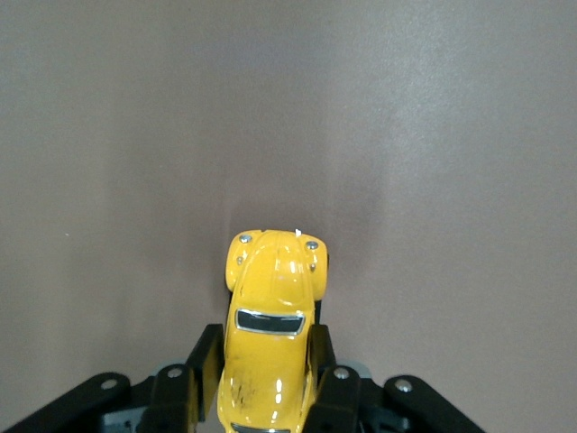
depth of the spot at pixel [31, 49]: 0.175 metres
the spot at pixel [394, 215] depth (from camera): 0.167 metres
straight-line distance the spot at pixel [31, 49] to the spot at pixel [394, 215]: 0.200 metres
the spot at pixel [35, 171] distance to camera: 0.177 metres
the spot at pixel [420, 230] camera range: 0.166 metres
